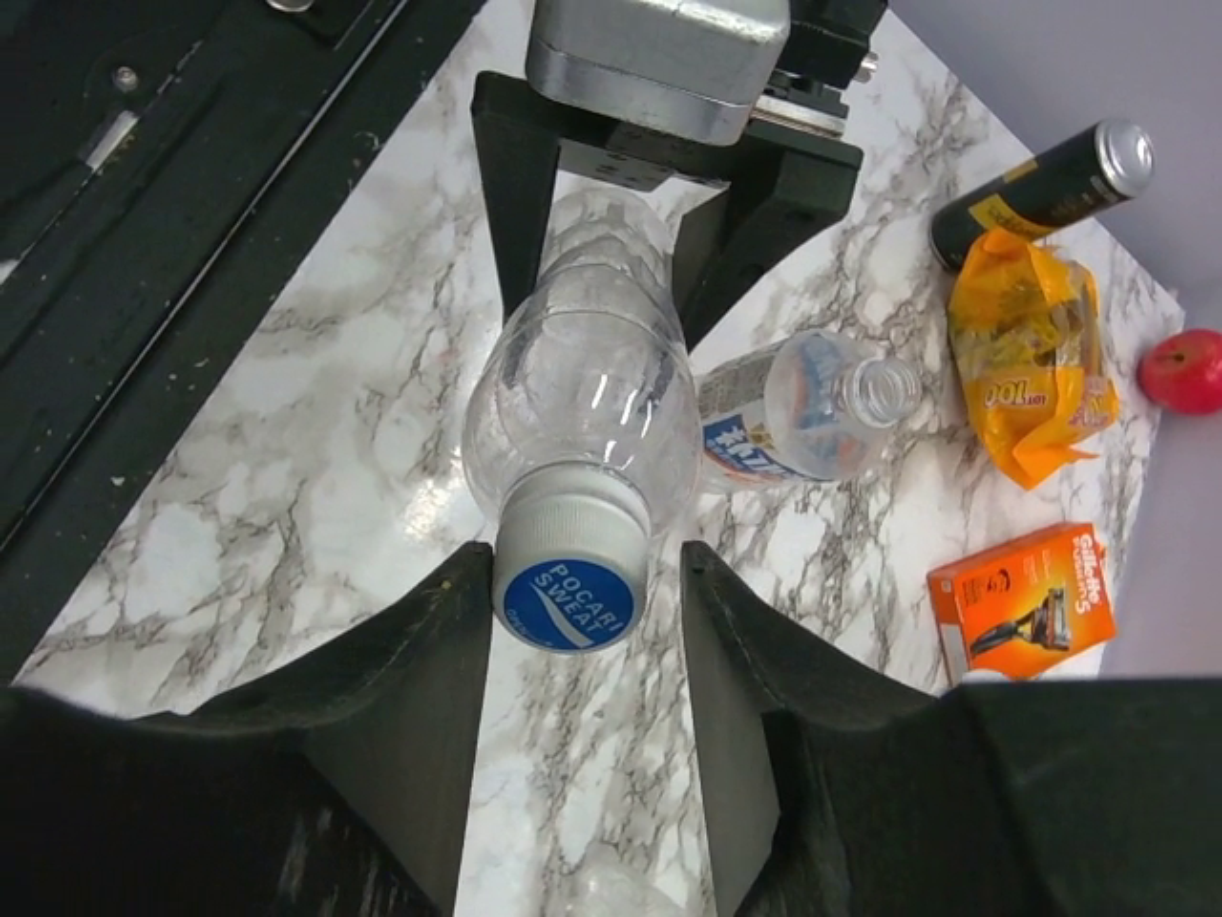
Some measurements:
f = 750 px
To pick up the cap seen at (569, 568), how wide is it across (cm)?
2.8cm
Now determine: the cap seen at (569, 568) or the dark can seen at (1100, 167), which is farther from the camera?
The dark can
